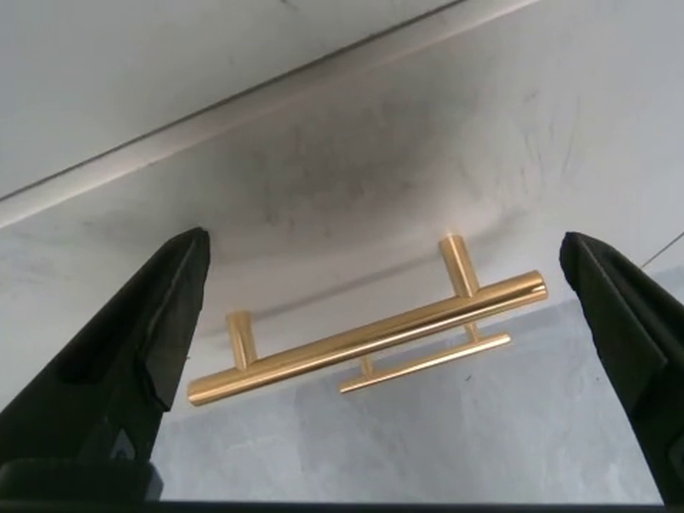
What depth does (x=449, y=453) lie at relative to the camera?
0.587m

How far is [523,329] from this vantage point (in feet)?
1.933

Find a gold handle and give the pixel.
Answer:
(371,339)

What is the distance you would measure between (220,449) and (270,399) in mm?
108

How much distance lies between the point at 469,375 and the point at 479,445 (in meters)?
0.085

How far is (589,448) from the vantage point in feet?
1.751

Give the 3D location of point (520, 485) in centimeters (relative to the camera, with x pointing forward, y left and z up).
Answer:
(55.0, -21.5, -27.5)

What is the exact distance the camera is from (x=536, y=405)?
56.4cm

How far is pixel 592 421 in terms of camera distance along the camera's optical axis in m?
0.539

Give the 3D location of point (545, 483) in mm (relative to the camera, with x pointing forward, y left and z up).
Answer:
(541, -241, -269)

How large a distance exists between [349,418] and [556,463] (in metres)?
0.264

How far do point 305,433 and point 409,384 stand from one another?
0.166 m

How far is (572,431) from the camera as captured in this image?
1.784 feet

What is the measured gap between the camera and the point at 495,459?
1.859 ft

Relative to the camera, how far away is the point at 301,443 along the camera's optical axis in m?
0.657
